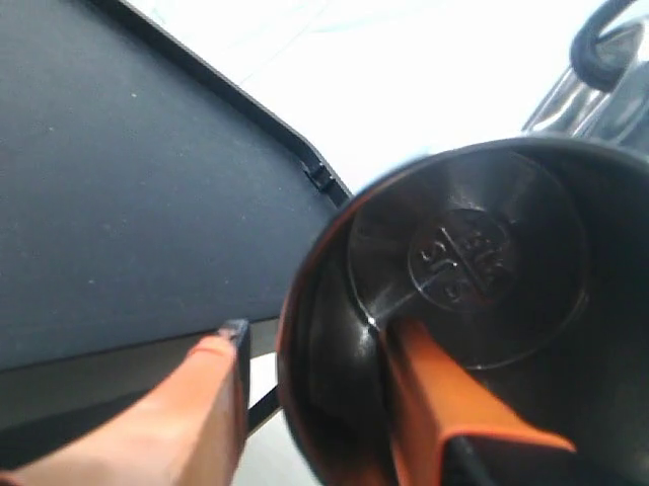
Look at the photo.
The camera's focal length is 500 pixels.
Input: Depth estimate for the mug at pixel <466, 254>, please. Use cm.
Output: Roughly 13.0 cm.
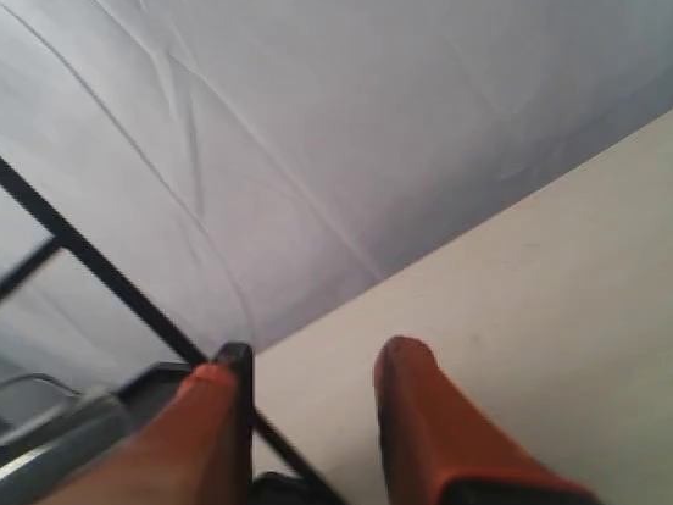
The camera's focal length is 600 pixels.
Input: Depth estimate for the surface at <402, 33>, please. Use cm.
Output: Roughly 65.0 cm.
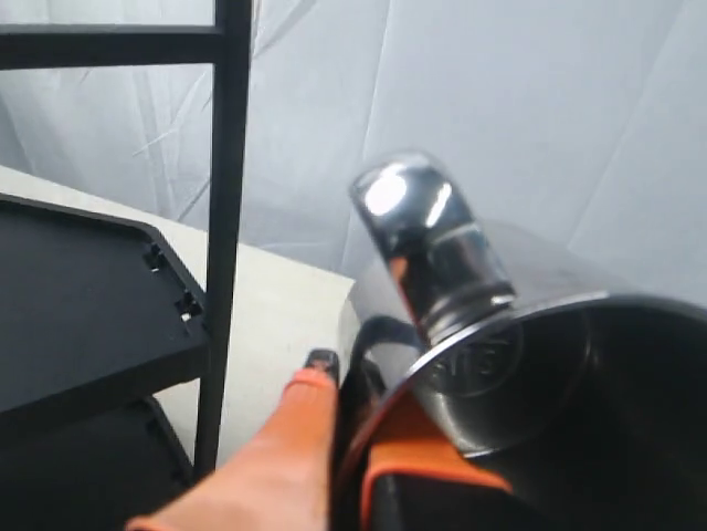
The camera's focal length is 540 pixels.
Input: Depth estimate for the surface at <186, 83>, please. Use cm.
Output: Roughly 59.1 cm.
